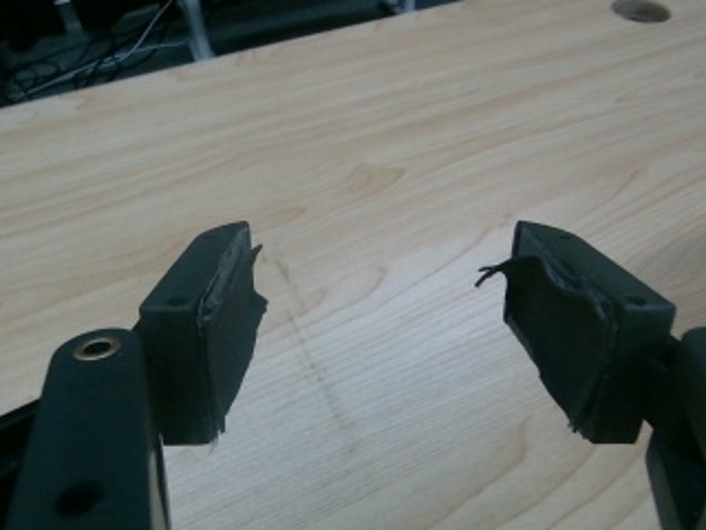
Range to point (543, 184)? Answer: 28.8 cm.
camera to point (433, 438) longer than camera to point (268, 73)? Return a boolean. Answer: False
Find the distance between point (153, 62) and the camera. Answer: 154.1 cm.
